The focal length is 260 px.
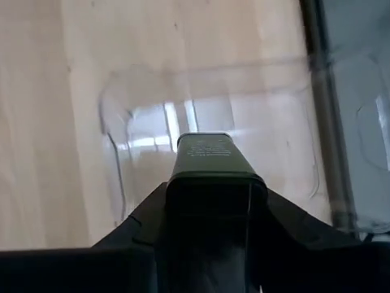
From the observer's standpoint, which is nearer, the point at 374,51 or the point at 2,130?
the point at 2,130

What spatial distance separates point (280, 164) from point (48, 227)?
284 mm

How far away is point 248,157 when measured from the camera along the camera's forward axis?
328 mm

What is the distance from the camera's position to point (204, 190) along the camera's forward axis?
77mm

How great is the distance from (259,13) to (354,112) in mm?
173

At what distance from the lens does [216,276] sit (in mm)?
81

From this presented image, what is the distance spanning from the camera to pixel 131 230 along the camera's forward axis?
65 millimetres

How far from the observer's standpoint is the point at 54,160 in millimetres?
289

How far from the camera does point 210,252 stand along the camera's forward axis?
0.080m

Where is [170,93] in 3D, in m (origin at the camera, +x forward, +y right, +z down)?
(0.316, -0.029, -0.064)

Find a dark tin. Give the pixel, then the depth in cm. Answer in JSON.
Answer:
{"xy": [206, 154], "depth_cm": 10.4}

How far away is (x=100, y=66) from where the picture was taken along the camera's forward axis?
0.303 m

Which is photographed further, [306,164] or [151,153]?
[306,164]

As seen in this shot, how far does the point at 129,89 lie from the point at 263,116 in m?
0.168

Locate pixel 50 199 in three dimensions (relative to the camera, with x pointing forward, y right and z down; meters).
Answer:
(0.286, -0.163, 0.059)

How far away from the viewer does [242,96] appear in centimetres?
33.2

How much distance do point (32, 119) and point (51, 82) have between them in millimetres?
48

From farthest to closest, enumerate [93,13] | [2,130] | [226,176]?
1. [93,13]
2. [2,130]
3. [226,176]
